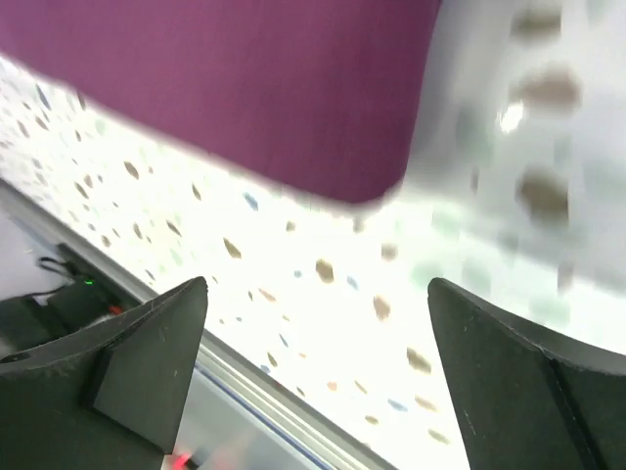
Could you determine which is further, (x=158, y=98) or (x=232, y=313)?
(x=232, y=313)

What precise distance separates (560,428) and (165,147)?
10.73 inches

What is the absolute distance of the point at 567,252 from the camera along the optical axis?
5.73 inches

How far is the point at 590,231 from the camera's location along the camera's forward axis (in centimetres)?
13.7

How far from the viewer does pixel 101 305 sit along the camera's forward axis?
505 mm

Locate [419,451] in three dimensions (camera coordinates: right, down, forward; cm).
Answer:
(7.3, 15.6, 28.3)

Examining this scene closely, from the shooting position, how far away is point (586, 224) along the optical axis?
13.7 centimetres

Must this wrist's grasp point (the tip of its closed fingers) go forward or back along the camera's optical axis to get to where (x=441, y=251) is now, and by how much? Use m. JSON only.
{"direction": "forward", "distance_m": 0.030}

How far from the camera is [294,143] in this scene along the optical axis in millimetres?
152

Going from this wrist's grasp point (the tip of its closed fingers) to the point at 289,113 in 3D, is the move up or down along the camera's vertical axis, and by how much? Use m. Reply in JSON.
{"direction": "up", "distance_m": 0.067}

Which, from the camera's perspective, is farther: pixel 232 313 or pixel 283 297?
pixel 232 313

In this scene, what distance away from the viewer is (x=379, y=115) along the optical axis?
0.136 metres

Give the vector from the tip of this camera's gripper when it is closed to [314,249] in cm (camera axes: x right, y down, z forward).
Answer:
(-0.2, -1.3, 8.3)

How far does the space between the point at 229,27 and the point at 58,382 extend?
131 mm

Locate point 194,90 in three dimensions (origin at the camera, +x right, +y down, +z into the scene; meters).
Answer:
(-0.055, -0.065, 0.165)

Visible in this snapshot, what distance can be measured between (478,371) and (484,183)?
78 millimetres

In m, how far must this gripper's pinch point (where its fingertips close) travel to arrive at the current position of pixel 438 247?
0.066

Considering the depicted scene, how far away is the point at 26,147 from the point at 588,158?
21.26 inches

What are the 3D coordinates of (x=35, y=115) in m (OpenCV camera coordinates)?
(-0.283, -0.125, 0.378)

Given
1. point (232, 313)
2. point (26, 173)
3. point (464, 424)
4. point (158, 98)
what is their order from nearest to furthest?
point (464, 424), point (158, 98), point (232, 313), point (26, 173)

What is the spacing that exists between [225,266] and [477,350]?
0.238 meters

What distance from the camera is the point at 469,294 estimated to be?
4.89 inches

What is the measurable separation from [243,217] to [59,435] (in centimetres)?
19.9

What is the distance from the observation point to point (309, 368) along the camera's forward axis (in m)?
0.314

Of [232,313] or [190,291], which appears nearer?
[190,291]

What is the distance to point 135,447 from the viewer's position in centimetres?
9.3

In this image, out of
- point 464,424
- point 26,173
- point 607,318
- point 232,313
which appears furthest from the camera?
point 26,173
